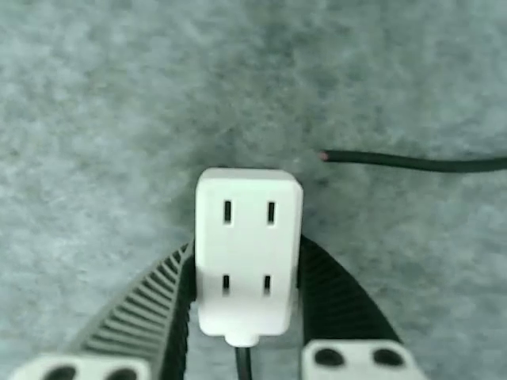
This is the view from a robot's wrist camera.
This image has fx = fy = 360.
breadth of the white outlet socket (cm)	3.0
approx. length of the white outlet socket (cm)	5.5
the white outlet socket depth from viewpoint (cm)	10.2
